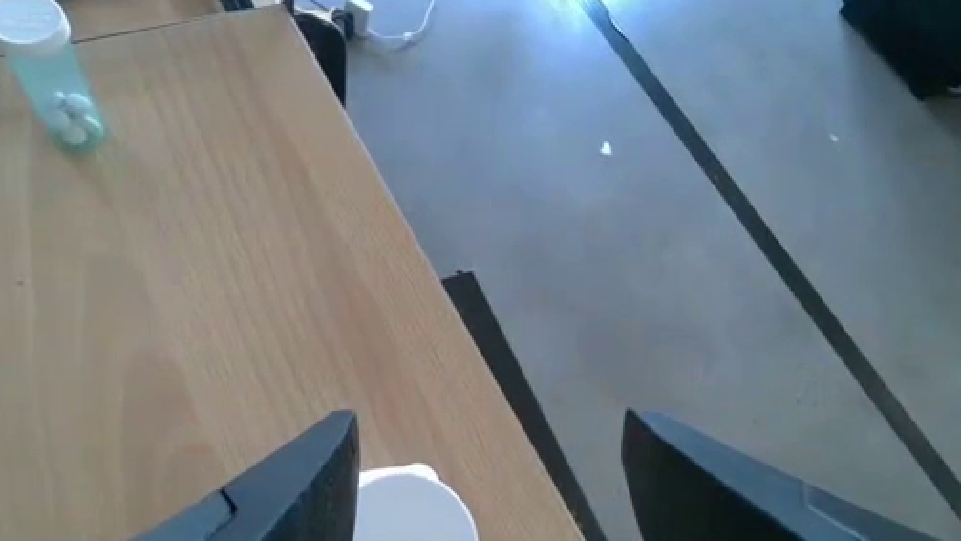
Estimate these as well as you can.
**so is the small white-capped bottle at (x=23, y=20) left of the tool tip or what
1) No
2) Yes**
2

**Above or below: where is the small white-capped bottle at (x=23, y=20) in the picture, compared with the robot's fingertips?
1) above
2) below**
1

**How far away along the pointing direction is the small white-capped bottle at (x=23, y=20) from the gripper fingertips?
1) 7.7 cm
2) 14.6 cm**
2

